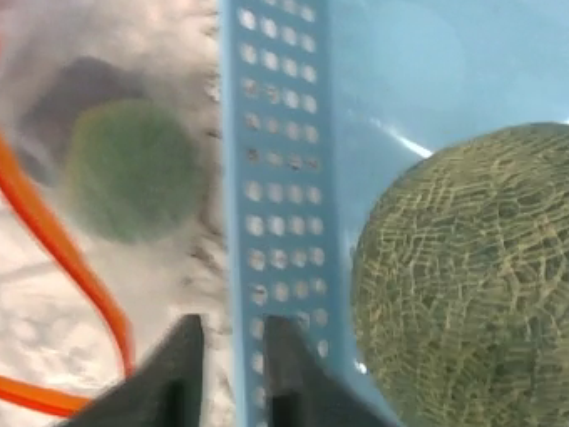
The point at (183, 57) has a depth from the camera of 40.1 cm.
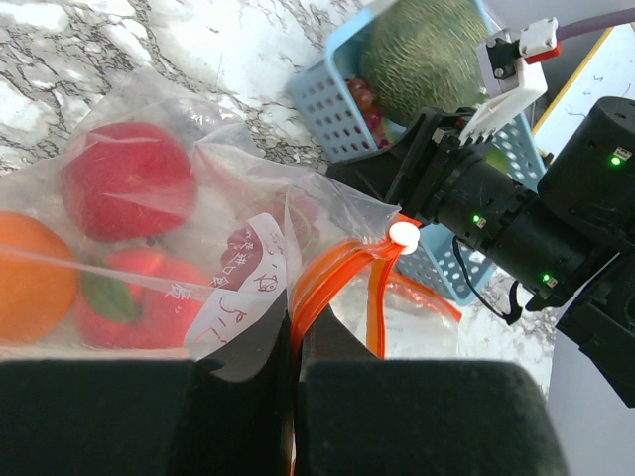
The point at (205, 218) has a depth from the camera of 27.3 cm.
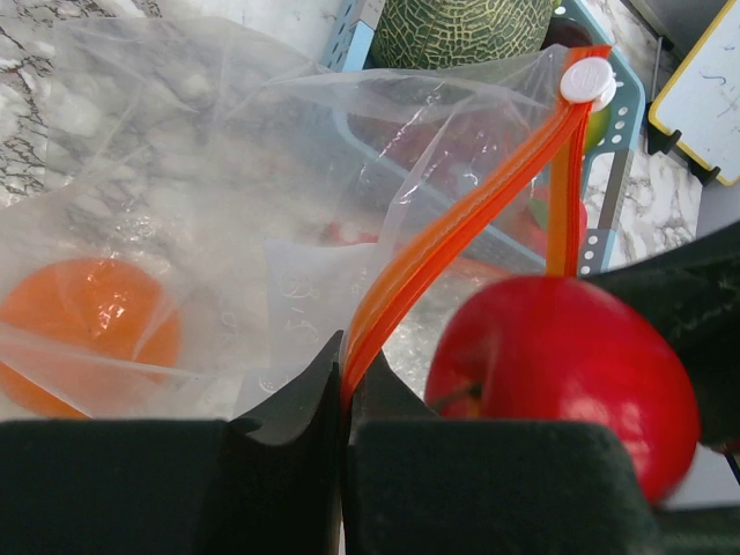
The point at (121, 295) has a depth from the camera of 25.3 cm.
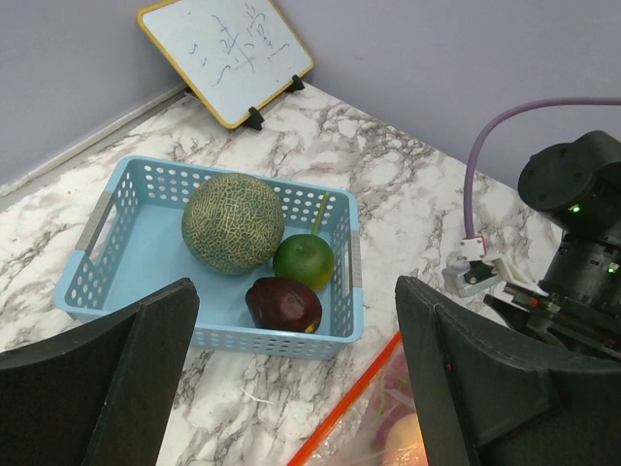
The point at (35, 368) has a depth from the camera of 6.4 cm.
